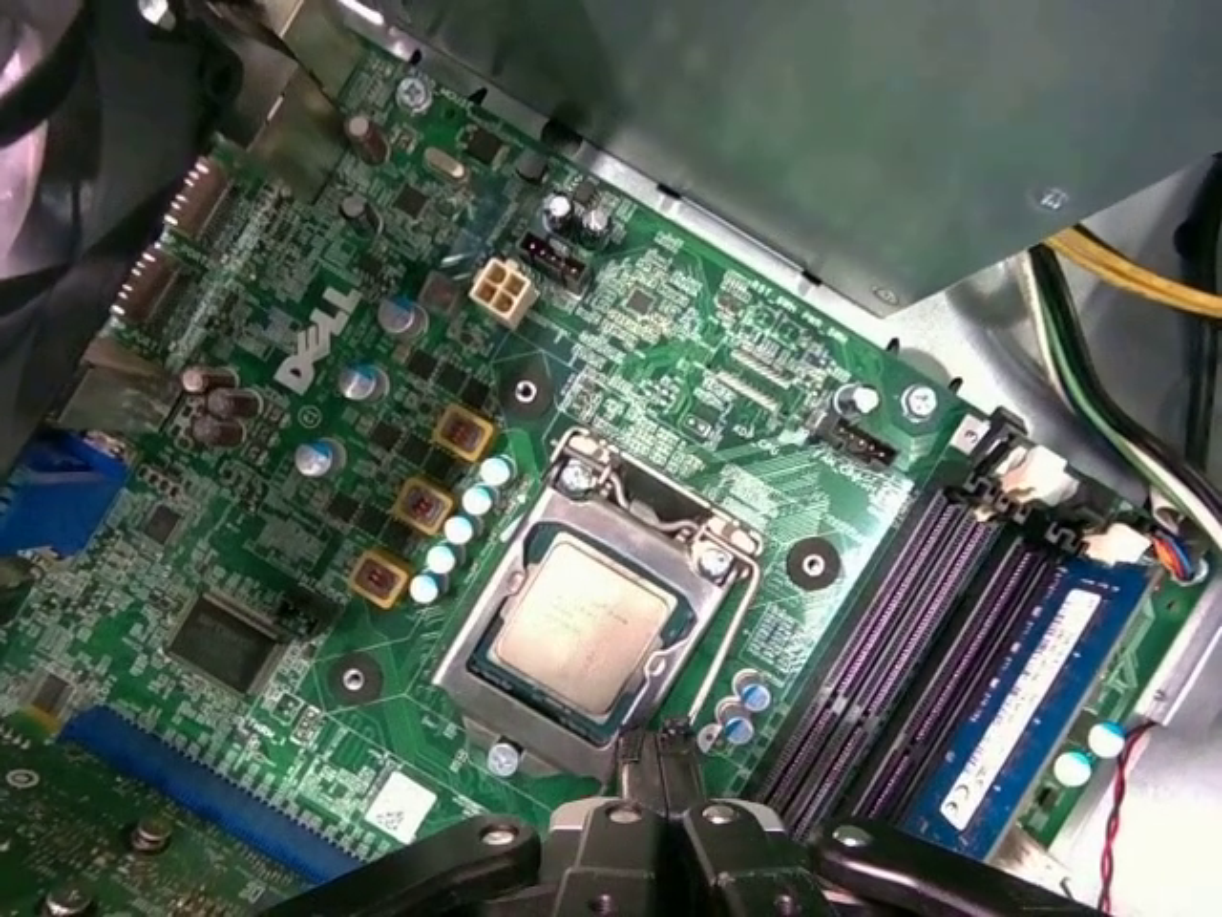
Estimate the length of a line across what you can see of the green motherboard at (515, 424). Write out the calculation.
True span: about 16.0 cm
Endpoints: (283, 813), (645, 208)
Span in pixels = sqrt((645 - 283)^2 + (813 - 208)^2) = 705 px
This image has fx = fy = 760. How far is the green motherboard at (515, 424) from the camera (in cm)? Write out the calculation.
Depth = focal length * true span / span in pixels = 760 * 16.0 / 705 = 17.2 cm
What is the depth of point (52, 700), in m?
0.167
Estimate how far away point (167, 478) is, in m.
0.169
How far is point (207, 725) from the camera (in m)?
0.170
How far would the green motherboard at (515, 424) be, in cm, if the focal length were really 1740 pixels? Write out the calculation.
Depth = focal length * true span / span in pixels = 1740 * 16.0 / 705 = 39.5 cm
